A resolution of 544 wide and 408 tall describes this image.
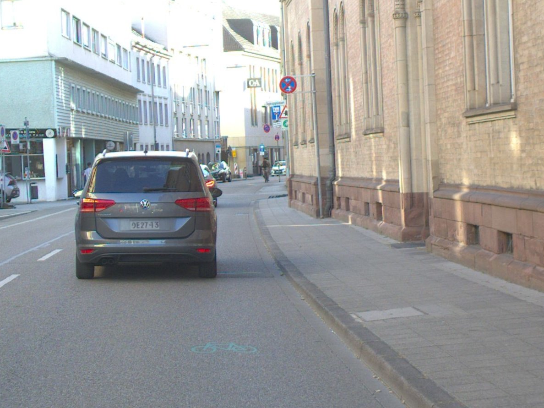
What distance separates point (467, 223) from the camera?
765 inches

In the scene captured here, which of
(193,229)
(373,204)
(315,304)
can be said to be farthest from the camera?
(373,204)

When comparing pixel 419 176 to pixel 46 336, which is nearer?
pixel 46 336

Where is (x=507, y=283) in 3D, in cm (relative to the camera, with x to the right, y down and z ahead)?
(237, 80, 1593)

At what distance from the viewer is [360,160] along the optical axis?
33.1 m

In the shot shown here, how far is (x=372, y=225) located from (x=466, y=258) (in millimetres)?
10631

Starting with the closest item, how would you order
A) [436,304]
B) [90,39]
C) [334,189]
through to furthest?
[436,304] → [334,189] → [90,39]

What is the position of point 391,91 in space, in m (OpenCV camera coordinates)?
(2.11, -1.97, 27.72)

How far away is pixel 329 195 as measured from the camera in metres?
35.5

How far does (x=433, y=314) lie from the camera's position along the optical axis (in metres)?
13.7

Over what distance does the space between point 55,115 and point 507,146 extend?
177 ft

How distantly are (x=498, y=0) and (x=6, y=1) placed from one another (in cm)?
5362

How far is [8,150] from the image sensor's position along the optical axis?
6980 centimetres

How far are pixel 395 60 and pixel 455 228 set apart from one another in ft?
21.9

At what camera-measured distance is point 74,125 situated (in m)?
69.8

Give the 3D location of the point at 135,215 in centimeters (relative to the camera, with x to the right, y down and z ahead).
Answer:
(-162, 14, 1855)

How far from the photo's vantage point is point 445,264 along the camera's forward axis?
19.3 metres

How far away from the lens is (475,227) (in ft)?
61.6

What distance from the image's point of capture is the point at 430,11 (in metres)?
23.6

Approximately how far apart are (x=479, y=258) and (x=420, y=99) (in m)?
5.84

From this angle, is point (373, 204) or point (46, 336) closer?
point (46, 336)

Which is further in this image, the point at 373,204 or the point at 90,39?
the point at 90,39

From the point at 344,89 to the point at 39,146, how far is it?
34060 millimetres
